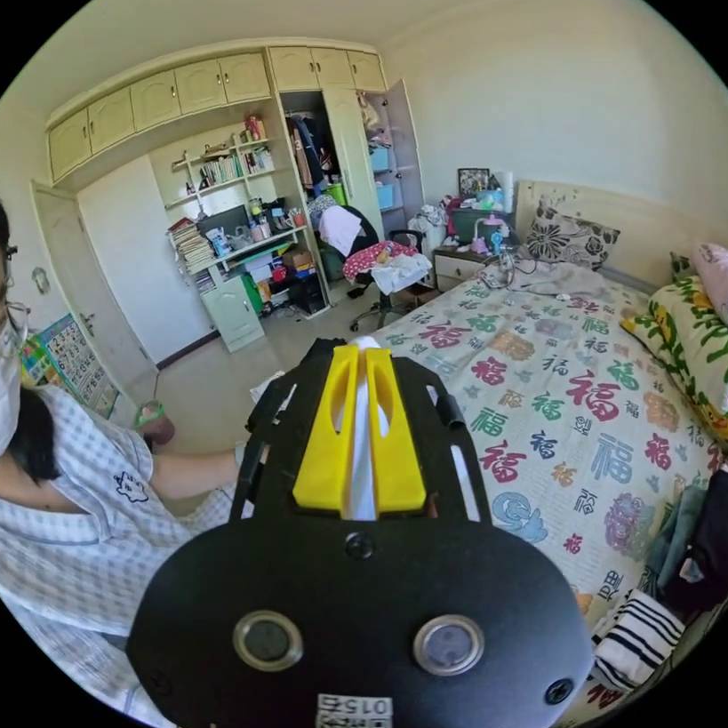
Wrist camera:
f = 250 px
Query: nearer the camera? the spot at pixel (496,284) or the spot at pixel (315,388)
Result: the spot at pixel (315,388)
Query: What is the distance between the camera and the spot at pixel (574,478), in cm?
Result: around 44.5 centimetres
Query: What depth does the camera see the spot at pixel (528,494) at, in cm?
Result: around 46.1 centimetres
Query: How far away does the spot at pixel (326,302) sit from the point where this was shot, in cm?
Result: around 249.2 centimetres
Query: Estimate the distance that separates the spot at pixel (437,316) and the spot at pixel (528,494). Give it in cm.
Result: around 89.3 centimetres
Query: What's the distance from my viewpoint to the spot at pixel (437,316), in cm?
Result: around 117.5 centimetres
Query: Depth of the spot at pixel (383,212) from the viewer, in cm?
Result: around 253.8 centimetres
